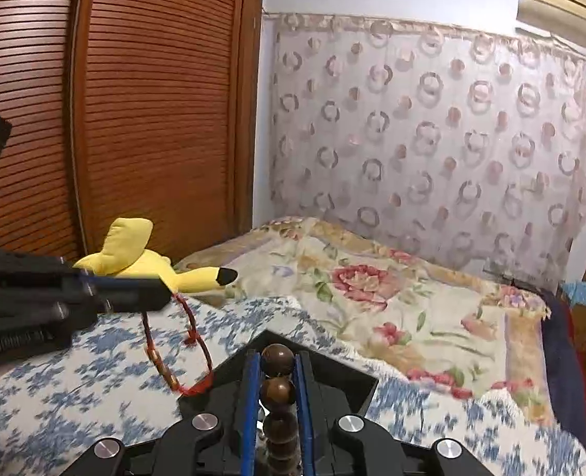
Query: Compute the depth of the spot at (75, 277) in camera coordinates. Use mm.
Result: The depth is 141 millimetres.
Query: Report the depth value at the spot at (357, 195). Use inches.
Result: It's about 83.0 inches away.
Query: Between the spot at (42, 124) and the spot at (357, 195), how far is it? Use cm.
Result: roughly 184.6 centimetres
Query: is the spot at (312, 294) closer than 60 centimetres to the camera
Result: no
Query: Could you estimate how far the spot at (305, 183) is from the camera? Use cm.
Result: Close to 226.4 centimetres.
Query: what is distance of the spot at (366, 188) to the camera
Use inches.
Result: 81.4 inches or so.
